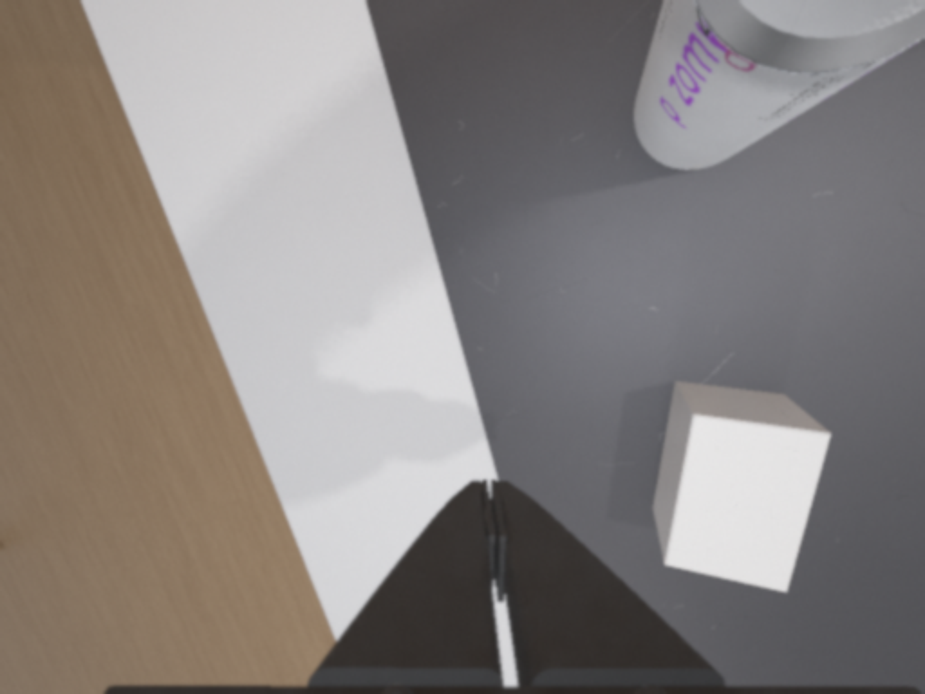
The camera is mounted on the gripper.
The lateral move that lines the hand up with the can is 51 millimetres right.
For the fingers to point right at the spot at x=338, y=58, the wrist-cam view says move up.
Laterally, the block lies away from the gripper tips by 109 millimetres right.
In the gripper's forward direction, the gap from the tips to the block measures 56 millimetres.
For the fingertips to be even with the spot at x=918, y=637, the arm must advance 73 millimetres.
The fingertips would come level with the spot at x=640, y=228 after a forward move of 108 millimetres.
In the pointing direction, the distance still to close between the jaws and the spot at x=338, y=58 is 154 millimetres.
